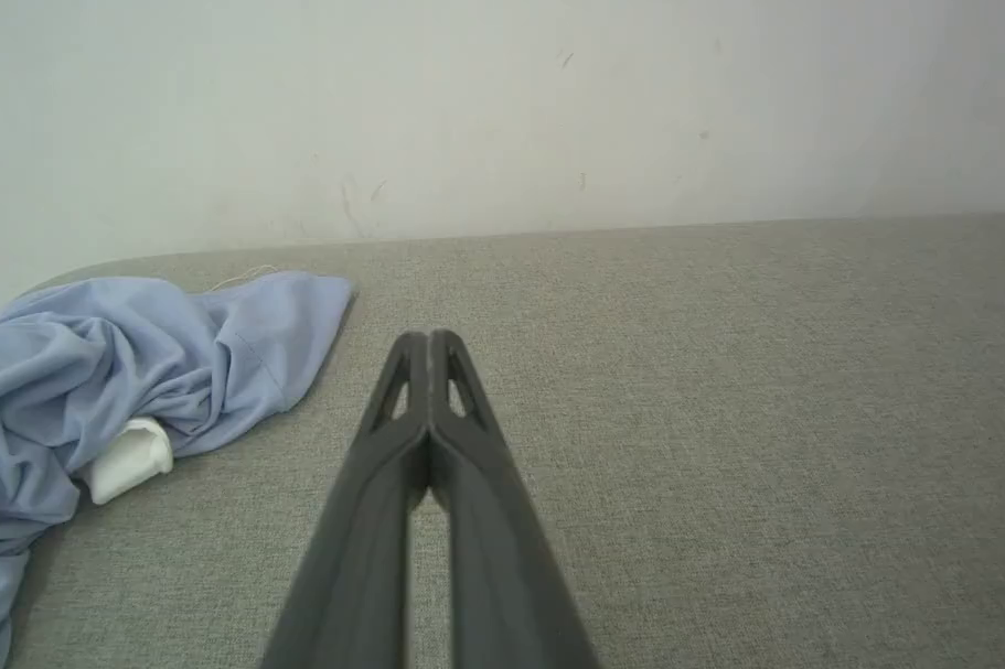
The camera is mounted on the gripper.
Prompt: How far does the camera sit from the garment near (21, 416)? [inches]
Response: ~9.3 inches.

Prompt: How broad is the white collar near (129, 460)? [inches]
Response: ~1.0 inches.

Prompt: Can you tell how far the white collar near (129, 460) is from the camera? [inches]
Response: ~10.0 inches.

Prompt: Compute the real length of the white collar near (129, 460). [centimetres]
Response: ~4.4 centimetres.

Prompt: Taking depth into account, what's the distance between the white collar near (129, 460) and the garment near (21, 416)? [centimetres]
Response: ~5.0 centimetres.

